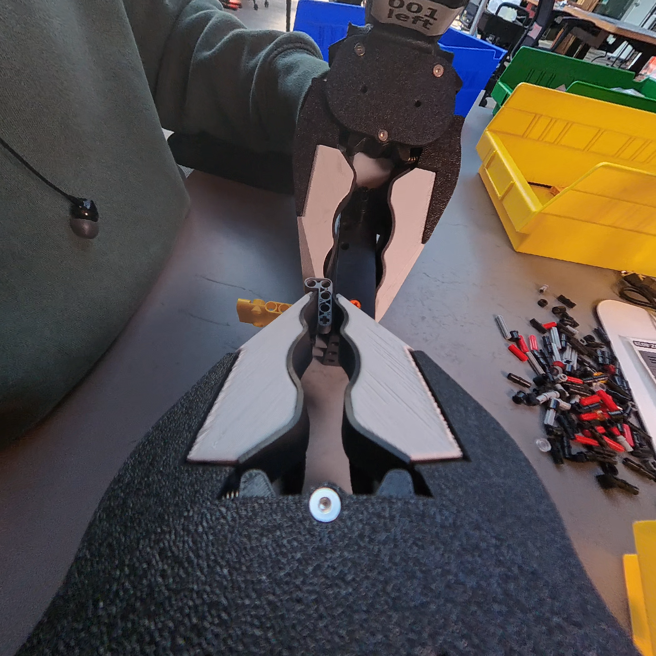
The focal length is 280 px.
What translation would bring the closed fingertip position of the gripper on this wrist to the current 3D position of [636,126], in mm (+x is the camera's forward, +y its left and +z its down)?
(210, -406, -251)

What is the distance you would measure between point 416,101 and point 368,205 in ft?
0.192

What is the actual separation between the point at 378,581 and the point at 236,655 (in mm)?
21

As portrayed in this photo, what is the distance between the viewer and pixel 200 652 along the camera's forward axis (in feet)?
0.120

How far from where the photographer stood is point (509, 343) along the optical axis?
0.235 meters

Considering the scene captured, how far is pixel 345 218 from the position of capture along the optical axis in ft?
0.595

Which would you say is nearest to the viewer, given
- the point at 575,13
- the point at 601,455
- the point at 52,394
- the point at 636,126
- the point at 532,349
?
the point at 52,394

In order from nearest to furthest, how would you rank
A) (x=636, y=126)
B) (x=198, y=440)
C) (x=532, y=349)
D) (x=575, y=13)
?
(x=198, y=440) → (x=532, y=349) → (x=636, y=126) → (x=575, y=13)

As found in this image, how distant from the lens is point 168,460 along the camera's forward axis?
0.207 feet

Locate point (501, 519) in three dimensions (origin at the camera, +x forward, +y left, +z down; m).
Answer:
(0.053, -0.034, 0.037)

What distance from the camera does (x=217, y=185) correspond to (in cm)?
29.8

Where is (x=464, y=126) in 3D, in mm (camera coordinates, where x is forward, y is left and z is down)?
(524, -259, -382)

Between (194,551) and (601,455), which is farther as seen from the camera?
(601,455)

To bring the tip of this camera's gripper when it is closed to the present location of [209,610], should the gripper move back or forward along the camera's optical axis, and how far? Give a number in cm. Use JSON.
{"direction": "back", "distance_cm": 11.3}

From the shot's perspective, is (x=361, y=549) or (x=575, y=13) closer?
(x=361, y=549)

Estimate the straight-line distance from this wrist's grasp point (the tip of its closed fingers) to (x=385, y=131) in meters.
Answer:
0.101

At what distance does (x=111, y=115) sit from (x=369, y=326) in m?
0.222

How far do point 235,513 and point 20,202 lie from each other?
188 millimetres

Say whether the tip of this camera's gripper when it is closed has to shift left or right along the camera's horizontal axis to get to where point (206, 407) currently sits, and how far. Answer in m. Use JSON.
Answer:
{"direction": "left", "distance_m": 0.034}

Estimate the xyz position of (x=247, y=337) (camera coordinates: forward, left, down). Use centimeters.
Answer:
(19.9, 5.8, 0.7)

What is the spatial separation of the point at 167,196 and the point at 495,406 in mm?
310

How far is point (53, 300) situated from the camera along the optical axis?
0.151 m

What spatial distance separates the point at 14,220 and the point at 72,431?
0.364ft

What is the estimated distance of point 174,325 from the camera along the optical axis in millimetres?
196

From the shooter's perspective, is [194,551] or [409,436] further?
[409,436]

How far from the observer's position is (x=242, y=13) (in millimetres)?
3505

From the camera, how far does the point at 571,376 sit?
221mm
